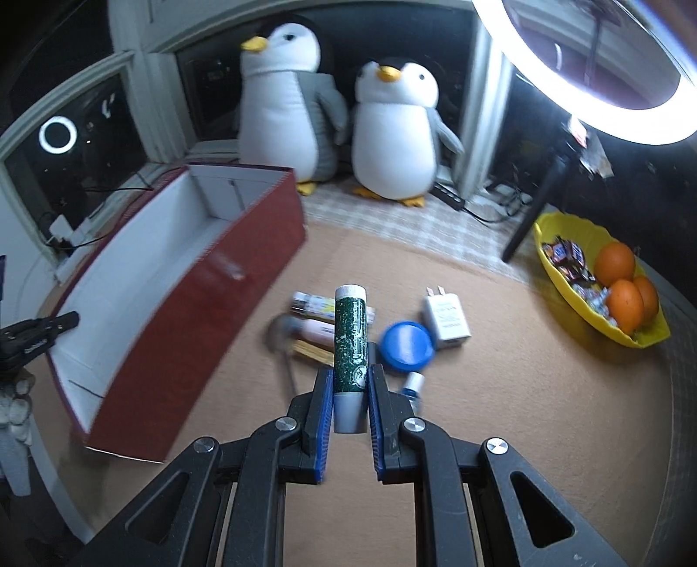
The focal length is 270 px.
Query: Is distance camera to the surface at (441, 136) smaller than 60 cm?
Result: Yes.
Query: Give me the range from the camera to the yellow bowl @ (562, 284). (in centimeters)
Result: 23.0 cm.
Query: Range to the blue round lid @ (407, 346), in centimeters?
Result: 23.1 cm.
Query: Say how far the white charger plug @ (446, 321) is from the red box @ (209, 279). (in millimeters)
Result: 207 mm.
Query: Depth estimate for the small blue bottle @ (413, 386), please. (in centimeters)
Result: 21.3 cm.
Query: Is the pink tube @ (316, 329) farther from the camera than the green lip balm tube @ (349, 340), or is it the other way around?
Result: The pink tube.
